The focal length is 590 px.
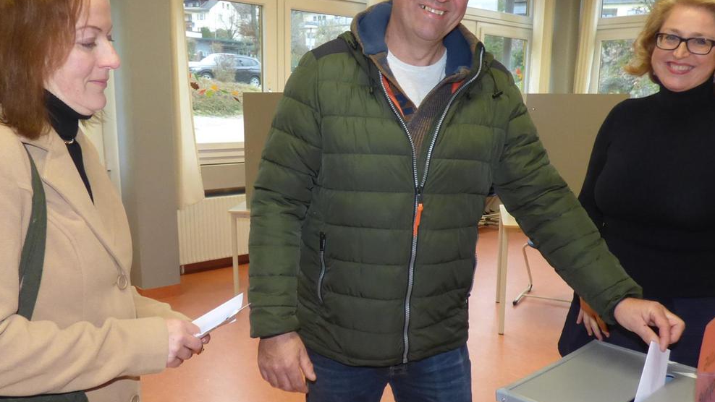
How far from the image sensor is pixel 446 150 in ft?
3.76

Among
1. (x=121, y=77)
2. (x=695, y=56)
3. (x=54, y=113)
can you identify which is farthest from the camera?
(x=121, y=77)

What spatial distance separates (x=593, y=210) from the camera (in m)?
1.63

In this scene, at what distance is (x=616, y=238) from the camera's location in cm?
156

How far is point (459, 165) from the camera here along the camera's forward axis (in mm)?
1160

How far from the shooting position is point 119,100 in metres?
3.93

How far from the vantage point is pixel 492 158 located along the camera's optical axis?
124 cm

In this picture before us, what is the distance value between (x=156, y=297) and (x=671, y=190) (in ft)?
11.0

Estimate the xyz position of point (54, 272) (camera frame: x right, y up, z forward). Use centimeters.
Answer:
(-41, -10, 80)

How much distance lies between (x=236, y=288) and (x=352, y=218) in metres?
3.05

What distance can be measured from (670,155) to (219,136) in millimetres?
3745

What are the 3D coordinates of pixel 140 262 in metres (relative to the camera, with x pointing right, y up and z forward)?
(-1.48, -0.42, 4.02)

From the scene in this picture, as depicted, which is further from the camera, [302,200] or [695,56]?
[695,56]

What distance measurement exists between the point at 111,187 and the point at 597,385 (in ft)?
3.07

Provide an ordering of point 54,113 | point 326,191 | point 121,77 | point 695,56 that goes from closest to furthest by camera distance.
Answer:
point 54,113 < point 326,191 < point 695,56 < point 121,77

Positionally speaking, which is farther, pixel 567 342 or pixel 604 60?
pixel 604 60

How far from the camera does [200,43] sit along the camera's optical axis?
4.43 meters

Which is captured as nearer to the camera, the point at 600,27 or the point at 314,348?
the point at 314,348

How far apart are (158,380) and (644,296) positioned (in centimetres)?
225

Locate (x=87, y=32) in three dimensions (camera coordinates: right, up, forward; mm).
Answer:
(-395, 248, 856)

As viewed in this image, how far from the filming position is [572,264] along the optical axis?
4.09 feet

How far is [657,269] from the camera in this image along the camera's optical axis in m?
1.47

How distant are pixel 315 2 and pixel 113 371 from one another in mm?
4579
